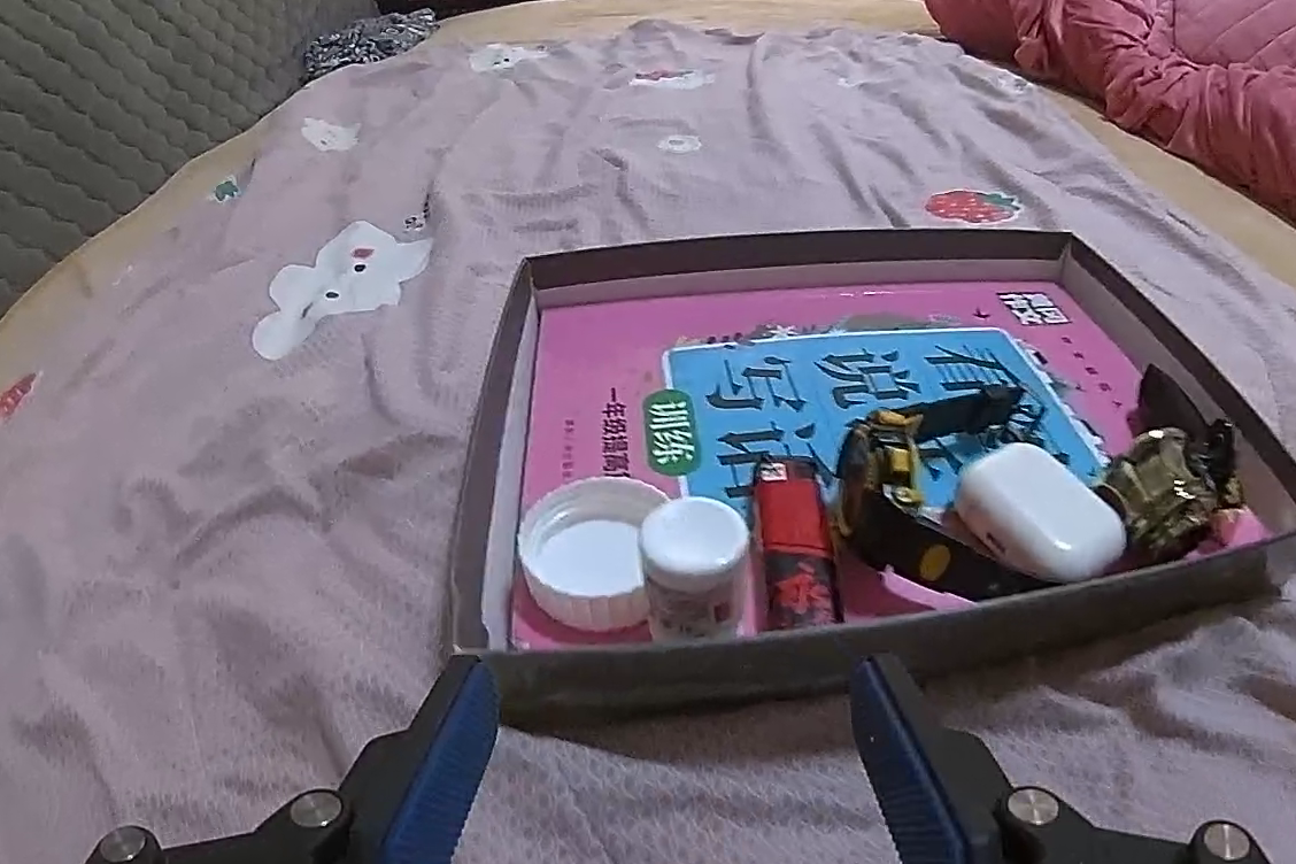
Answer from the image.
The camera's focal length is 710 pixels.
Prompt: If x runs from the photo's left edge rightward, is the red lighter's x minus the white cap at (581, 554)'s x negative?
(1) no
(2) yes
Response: 1

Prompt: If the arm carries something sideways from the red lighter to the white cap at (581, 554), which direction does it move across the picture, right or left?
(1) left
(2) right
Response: 1

